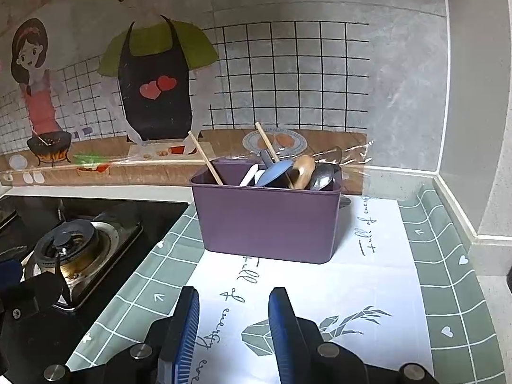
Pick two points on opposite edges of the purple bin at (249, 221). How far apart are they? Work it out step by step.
Physical size ≈ 18.2 cm
Opposite edges: (194, 201), (336, 219)
Apparent size = sqrt((336 - 194)^2 + (219 - 201)^2) = 143 px
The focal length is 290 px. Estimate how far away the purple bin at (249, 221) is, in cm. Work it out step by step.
Depth = focal length * physical size / apparent size = 290 * 18.2 / 143 = 36.9 cm
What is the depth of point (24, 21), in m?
0.483
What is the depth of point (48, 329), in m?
0.305
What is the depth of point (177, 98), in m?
0.523
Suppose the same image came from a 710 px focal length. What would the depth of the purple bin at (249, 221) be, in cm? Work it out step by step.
Depth = focal length * physical size / apparent size = 710 * 18.2 / 143 = 90.4 cm
